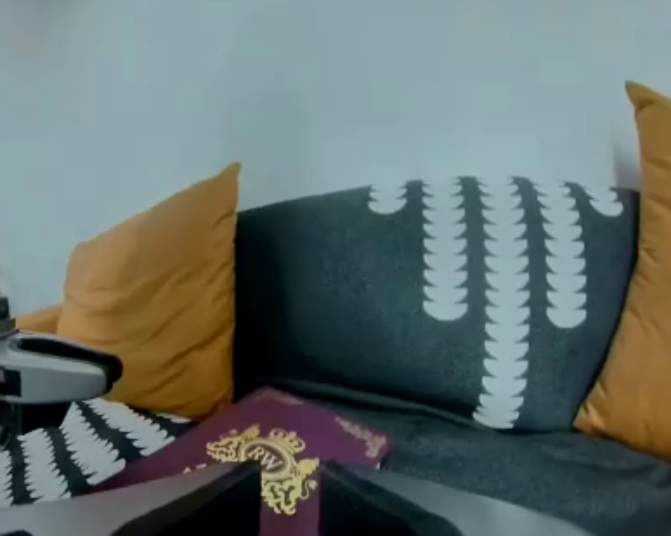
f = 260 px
Between the dark back cushion located at (462, 292) and the spot at (387, 302), how far is it, in cm? Tell me briefly.
Answer:
My estimate is 8.3 centimeters.
Looking at this photo, what's the depth of the dark back cushion located at (462, 292), in cm? Tell me briefly.
Answer:
28.0 centimeters.
Which one is closer up, the spot at (271, 226) or the spot at (361, 224)? Tell me briefly.
Answer:
The spot at (361, 224).
